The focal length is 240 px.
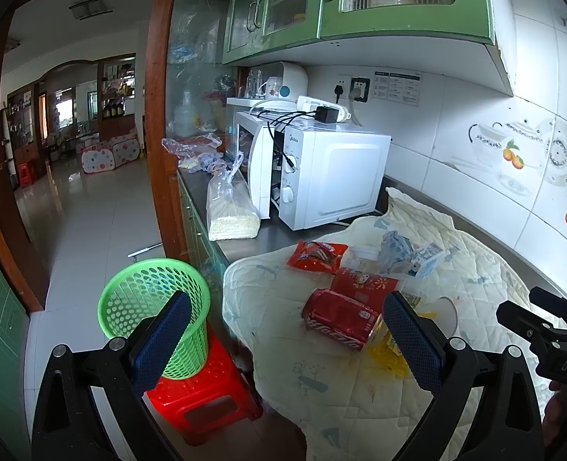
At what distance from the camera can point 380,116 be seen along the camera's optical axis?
26.13 inches

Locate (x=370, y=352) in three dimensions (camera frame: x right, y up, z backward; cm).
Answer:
(13.1, -18.6, -31.0)

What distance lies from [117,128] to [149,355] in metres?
5.185

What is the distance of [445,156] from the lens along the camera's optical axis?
51.6 centimetres

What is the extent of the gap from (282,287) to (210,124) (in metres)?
1.084

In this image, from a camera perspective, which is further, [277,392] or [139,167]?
[139,167]

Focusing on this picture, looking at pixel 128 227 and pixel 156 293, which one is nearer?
pixel 156 293

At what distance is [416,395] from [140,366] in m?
0.357

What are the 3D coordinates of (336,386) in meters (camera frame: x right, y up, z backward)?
(0.071, -0.212, -0.268)

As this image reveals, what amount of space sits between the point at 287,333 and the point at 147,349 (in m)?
0.304

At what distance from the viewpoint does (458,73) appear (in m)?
0.346

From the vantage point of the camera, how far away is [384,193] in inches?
27.39

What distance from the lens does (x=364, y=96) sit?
687 mm

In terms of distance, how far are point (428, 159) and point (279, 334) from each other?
1.952 feet

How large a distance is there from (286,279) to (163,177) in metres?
0.958

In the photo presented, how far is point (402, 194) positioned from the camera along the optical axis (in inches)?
23.15

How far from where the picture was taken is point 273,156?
1.784 feet

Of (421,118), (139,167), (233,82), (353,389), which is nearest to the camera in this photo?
(353,389)

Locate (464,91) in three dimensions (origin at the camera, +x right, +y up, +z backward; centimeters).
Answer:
(46.5, 35.4, -39.8)

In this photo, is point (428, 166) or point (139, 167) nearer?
point (428, 166)

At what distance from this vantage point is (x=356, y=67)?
66.9 centimetres

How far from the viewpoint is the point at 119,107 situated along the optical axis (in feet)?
11.571

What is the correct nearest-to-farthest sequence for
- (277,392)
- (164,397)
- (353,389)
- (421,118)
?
(353,389) < (277,392) < (164,397) < (421,118)
